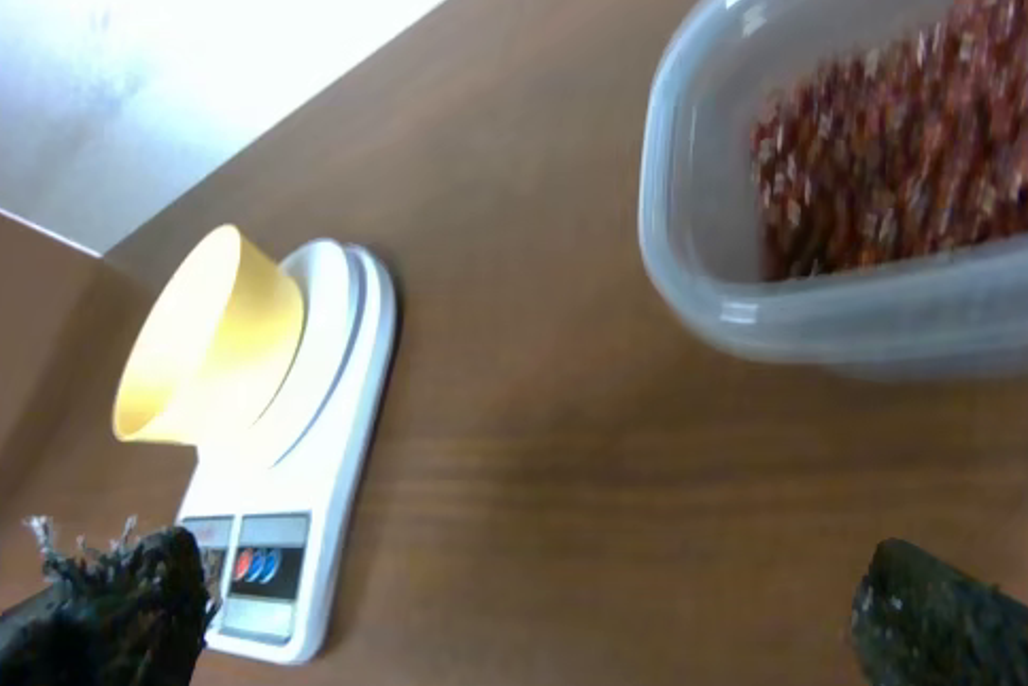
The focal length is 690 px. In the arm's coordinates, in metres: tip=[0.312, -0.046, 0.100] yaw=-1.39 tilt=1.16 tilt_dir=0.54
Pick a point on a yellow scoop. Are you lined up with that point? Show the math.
Yellow scoop: pixel (217, 340)
Spot straight below the gripper: (835, 666)
Offset right in the picture: about -0.218 m
Offset up in the picture: about 0.143 m
Picture right, in the arm's axes = (cos(yaw), sin(yaw)) = (cos(-1.39), sin(-1.39)) = (0.180, -0.984)
Picture up, in the arm's axes = (-sin(yaw), cos(yaw)) = (0.984, 0.180)
Move = offset right * picture right + offset up * picture up = -0.218 * (0.180, -0.984) + 0.143 * (0.984, 0.180) = (0.101, 0.240) m
Goal = tip + move = (0.312, -0.046) + (0.101, 0.240) = (0.413, 0.194) m
Length of the move = sqrt(0.101^2 + 0.240^2) = 0.260 m
Lined up (within 0.02 m)? 0.260 >= 0.02, so no
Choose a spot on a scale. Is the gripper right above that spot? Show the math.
Scale: pixel (264, 510)
Spot straight below the gripper: (835, 666)
Offset right in the picture: about -0.253 m
Offset up in the picture: about 0.088 m
Picture right, in the arm's axes = (cos(yaw), sin(yaw)) = (cos(-1.39), sin(-1.39)) = (0.180, -0.984)
Picture up, in the arm's axes = (-sin(yaw), cos(yaw)) = (0.984, 0.180)
Move = offset right * picture right + offset up * picture up = -0.253 * (0.180, -0.984) + 0.088 * (0.984, 0.180) = (0.041, 0.265) m
Goal = tip + move = (0.312, -0.046) + (0.041, 0.265) = (0.353, 0.219) m
Length of the move = sqrt(0.041^2 + 0.265^2) = 0.268 m
Lined up (within 0.02 m)? 0.268 >= 0.02, so no
